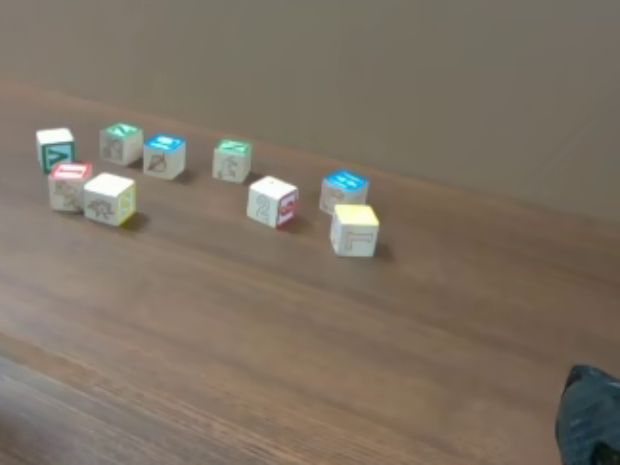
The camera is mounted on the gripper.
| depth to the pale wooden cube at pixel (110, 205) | 490 millimeters |
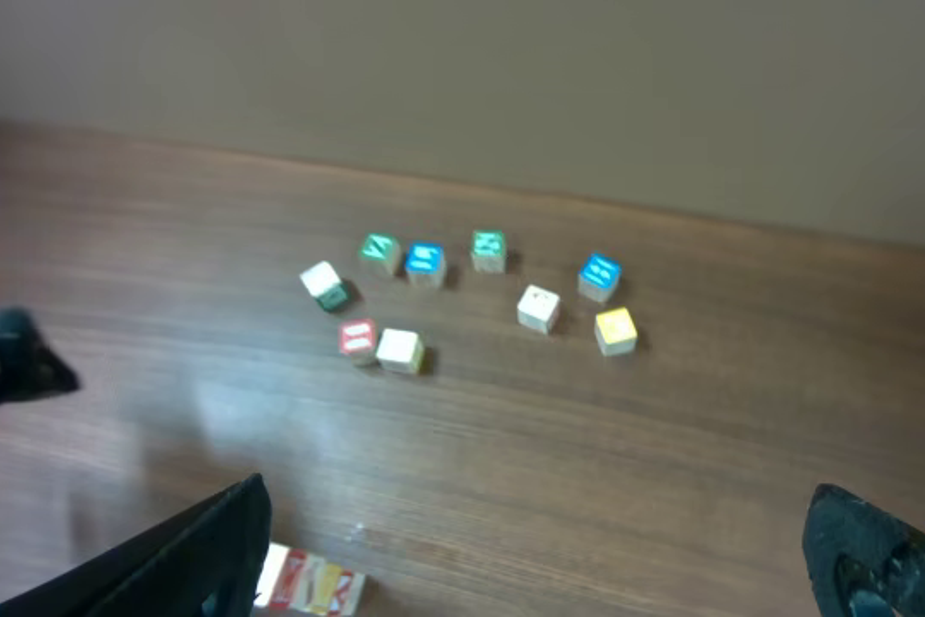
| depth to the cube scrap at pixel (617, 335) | 501 millimeters |
